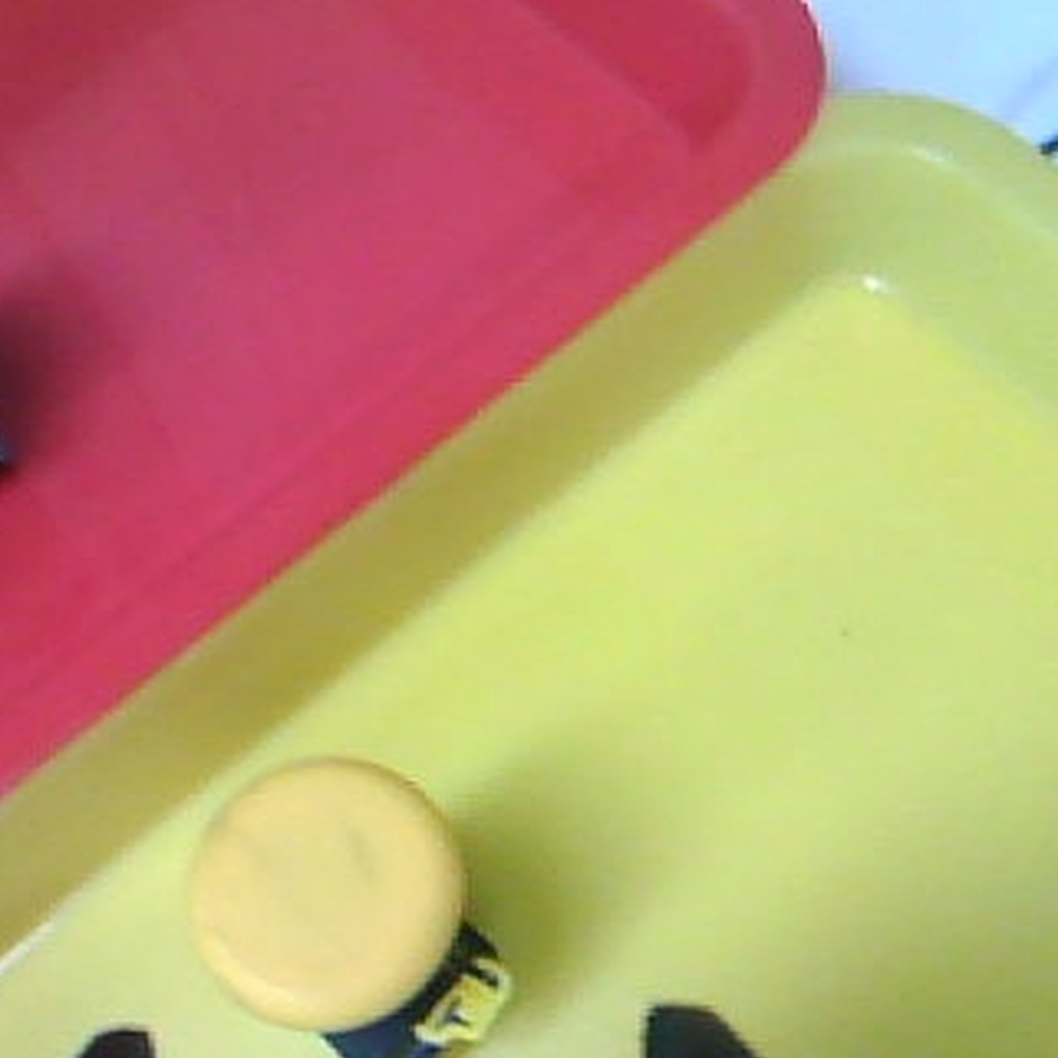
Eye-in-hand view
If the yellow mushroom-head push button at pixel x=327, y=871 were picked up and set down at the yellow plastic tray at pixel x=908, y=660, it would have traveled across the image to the right.
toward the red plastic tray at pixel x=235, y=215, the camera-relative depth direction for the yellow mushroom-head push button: farther
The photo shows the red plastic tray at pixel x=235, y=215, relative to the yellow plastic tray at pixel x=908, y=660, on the left.
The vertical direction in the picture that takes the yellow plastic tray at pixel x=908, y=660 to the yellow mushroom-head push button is down.
